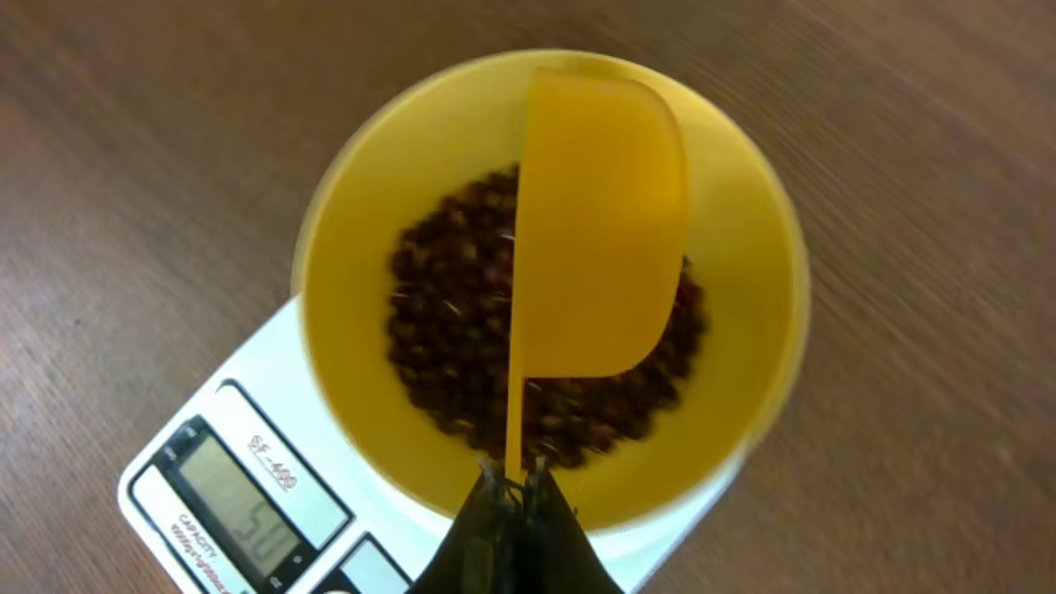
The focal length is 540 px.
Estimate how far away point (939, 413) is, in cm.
19.5
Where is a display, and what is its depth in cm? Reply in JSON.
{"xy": [251, 520], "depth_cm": 17.9}
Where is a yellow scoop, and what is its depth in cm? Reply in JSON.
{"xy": [588, 139], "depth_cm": 11.1}
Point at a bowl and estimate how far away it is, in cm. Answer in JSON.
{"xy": [441, 137], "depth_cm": 15.4}
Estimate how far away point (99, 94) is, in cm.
24.8
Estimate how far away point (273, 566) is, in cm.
17.6
